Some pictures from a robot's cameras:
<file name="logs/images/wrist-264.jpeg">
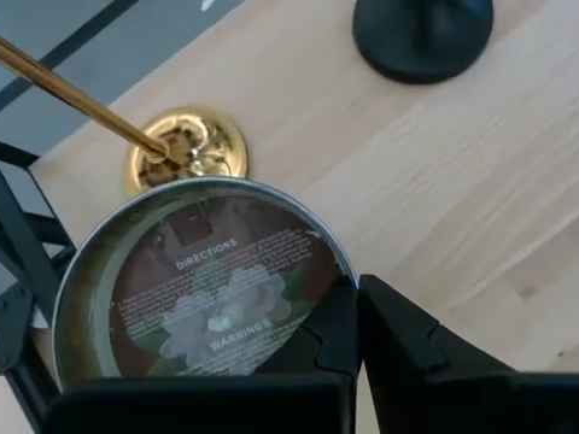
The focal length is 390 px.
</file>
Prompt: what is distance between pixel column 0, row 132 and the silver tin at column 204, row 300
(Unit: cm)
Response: The actual distance between pixel column 0, row 132 and the silver tin at column 204, row 300 is close to 171.1 cm.

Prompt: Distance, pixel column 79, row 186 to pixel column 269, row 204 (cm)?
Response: The Euclidean distance from pixel column 79, row 186 to pixel column 269, row 204 measures 14.5 cm.

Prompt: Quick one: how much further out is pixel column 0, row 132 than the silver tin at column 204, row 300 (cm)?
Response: Taking the silver tin at column 204, row 300 as the reference, pixel column 0, row 132 is farther away by 134.3 cm.

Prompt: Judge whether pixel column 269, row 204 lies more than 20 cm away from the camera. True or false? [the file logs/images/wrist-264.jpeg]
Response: False

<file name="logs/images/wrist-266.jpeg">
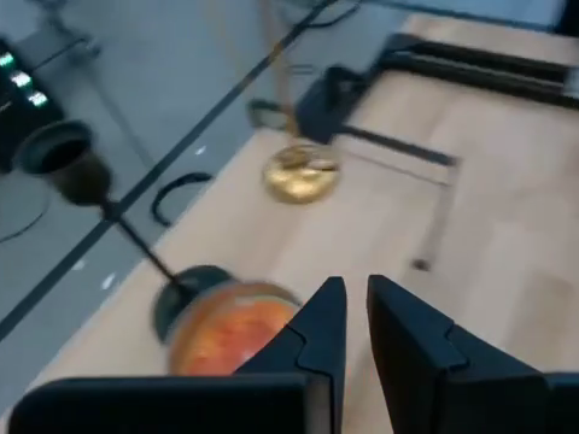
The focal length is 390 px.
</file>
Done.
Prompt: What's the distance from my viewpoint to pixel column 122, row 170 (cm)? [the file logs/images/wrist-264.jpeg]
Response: The estimated depth of pixel column 122, row 170 from the camera is 21.1 cm.

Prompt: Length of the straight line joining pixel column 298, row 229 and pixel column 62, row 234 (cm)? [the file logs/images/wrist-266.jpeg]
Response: Between pixel column 298, row 229 and pixel column 62, row 234, the distance is 168.7 cm.

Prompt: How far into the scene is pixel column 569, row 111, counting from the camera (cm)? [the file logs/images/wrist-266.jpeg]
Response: By my estimate, pixel column 569, row 111 is 53.3 cm from the camera.

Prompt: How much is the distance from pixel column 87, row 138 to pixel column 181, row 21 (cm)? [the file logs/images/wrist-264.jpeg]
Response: The segment joining pixel column 87, row 138 and pixel column 181, row 21 has a length of 134.3 cm.

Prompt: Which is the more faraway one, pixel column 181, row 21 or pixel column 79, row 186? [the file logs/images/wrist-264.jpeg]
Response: When pixel column 181, row 21 and pixel column 79, row 186 are compared by camera distance, the farther is pixel column 181, row 21.

